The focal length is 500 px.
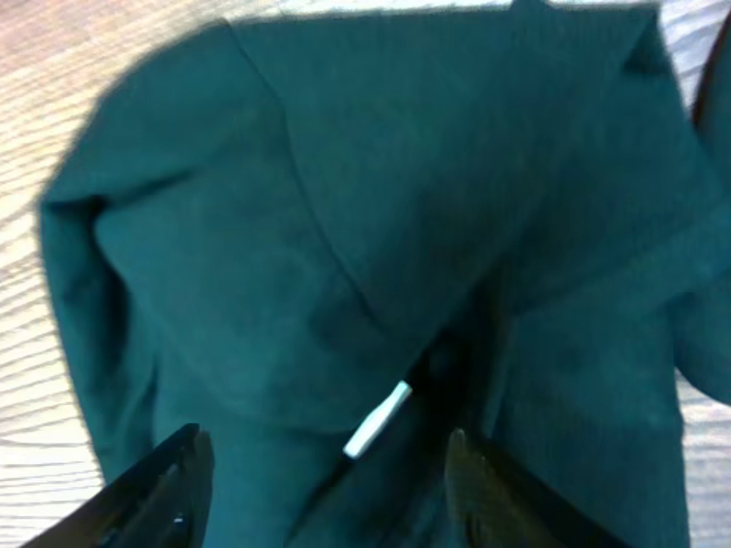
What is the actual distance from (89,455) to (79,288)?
105 mm

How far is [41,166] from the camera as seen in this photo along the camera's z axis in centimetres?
22.4

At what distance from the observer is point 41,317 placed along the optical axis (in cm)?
23.5

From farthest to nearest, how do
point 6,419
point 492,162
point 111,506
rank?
point 6,419
point 492,162
point 111,506

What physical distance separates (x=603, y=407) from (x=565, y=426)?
1.4 cm

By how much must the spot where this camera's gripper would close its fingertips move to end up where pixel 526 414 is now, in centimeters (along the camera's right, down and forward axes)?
(6.2, 1.3, 7.7)

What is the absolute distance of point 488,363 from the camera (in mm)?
166

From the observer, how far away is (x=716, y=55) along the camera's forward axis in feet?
0.545

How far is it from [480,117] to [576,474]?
122 mm

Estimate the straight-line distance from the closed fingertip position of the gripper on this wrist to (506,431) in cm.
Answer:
9.7

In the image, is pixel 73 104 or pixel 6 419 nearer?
pixel 73 104

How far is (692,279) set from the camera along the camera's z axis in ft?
0.522

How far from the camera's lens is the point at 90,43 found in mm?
211

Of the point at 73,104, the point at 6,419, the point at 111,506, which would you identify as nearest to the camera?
the point at 111,506

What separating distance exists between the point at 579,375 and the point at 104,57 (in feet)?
0.760

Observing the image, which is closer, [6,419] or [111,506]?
[111,506]

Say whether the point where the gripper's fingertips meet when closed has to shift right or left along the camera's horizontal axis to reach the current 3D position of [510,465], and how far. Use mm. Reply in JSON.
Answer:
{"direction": "right", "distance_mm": 29}

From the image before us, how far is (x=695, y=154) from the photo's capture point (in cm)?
15.6

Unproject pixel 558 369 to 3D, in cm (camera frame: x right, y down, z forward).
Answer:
(6.3, 3.1, 16.8)

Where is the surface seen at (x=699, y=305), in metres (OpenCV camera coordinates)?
(0.107, 0.010, 0.166)

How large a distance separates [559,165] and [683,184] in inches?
1.46

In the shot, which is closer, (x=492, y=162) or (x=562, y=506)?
(x=562, y=506)

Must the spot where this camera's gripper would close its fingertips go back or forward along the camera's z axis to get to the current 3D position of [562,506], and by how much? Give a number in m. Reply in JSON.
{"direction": "back", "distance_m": 0.030}

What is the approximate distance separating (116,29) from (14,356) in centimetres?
17.1

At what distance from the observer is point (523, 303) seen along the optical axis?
0.164m

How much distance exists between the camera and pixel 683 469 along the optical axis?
176 millimetres

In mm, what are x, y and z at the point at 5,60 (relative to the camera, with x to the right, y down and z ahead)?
(-172, -102, 220)
